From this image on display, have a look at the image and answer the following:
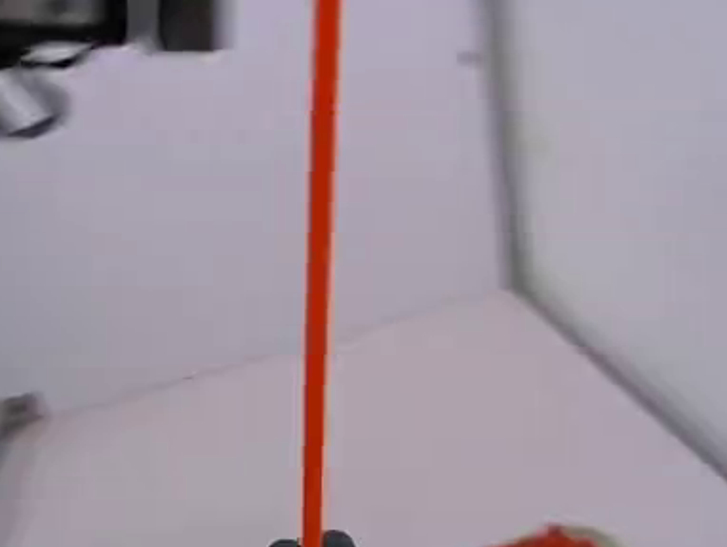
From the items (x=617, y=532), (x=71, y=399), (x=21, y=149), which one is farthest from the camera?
(x=71, y=399)

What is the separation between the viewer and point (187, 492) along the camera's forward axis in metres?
0.721

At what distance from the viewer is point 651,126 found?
670 millimetres

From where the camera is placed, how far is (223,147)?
0.831 m

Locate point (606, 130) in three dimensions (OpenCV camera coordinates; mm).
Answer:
(231, -136, 738)

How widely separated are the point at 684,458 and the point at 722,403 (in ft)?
0.192

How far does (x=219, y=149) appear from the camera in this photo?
82.9cm

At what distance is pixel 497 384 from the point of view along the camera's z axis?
81.7cm

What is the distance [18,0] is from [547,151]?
0.734m

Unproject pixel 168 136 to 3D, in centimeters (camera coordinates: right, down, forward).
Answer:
(-21.4, -14.9, 80.8)

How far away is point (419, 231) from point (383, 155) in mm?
110

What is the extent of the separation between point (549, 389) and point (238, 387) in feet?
1.161

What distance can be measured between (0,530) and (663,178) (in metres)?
0.707

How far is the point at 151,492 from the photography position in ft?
2.388

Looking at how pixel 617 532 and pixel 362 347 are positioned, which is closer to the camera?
pixel 617 532

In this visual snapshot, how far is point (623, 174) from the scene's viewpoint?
728 millimetres

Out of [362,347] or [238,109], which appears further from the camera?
[362,347]

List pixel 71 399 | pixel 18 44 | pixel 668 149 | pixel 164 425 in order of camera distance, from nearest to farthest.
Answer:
pixel 18 44, pixel 668 149, pixel 164 425, pixel 71 399

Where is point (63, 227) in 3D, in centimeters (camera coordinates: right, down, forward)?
(-33.5, -5.1, 81.2)

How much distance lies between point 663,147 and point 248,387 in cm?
51.0

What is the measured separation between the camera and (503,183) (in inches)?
37.41

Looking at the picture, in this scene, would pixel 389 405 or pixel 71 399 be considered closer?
pixel 389 405

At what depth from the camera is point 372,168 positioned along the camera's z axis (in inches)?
35.07
